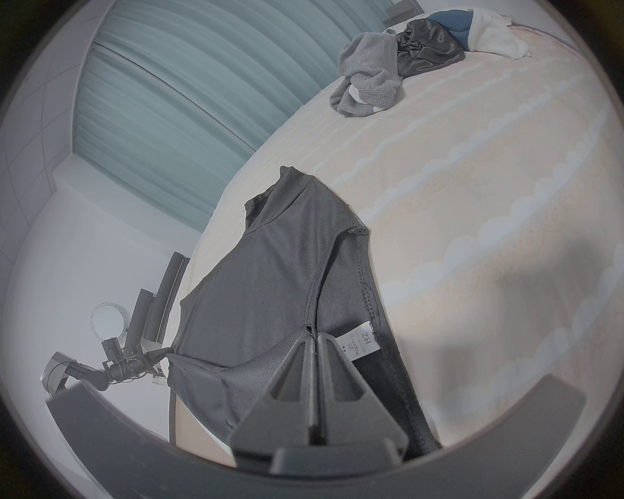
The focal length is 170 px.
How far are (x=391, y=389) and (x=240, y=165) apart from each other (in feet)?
6.095

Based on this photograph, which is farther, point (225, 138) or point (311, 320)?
point (225, 138)

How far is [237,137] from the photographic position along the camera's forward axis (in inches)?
49.97

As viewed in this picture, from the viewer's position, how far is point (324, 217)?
181 millimetres

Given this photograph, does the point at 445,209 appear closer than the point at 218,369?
Yes

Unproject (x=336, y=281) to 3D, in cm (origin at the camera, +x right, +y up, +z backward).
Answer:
(2.1, -2.7, -13.9)

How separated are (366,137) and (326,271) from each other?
19.9cm

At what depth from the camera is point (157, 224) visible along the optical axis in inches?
70.06

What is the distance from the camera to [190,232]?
2.216 metres

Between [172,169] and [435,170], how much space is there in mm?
2331

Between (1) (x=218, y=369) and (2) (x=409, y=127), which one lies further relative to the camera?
(1) (x=218, y=369)

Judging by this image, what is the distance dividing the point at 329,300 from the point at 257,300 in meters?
0.106

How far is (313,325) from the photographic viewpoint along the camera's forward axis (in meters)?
0.130

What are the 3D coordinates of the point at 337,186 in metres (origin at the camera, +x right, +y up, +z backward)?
(0.033, 0.078, -0.200)

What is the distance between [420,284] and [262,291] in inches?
6.76

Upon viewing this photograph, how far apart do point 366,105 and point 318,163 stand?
14.1 cm

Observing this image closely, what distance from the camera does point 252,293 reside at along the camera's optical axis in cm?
21.6

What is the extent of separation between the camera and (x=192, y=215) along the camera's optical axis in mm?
2066

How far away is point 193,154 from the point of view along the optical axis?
4.481ft

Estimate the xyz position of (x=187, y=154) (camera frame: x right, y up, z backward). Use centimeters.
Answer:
(-129.0, 99.4, -135.3)

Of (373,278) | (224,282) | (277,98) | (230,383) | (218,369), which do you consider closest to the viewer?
(373,278)

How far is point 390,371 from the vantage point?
78mm

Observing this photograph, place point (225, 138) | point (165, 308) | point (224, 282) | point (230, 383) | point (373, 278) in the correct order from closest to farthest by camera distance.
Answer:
point (373, 278) → point (230, 383) → point (224, 282) → point (225, 138) → point (165, 308)
